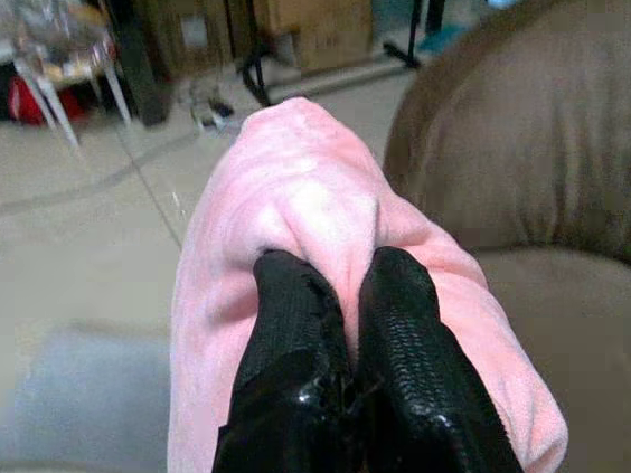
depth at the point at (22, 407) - 798 millimetres.
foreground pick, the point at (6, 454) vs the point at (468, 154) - The point at (468, 154).
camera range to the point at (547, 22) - 514 millimetres.
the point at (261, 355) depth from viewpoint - 66 millimetres.
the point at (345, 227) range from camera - 90 millimetres.
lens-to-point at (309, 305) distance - 71 millimetres.
